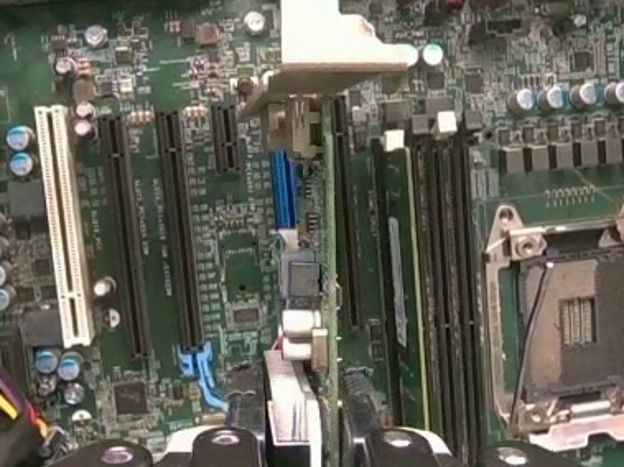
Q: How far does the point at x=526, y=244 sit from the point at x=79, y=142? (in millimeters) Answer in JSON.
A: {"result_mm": 176}
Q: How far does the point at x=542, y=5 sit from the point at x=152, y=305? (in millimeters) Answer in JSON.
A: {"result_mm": 191}
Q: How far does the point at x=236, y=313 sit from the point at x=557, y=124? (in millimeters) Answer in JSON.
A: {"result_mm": 148}
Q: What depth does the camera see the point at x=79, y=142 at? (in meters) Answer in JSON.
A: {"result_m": 0.230}
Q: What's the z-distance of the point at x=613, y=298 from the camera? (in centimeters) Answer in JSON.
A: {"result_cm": 27.7}
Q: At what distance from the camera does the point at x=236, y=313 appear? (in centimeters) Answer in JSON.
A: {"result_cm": 24.9}
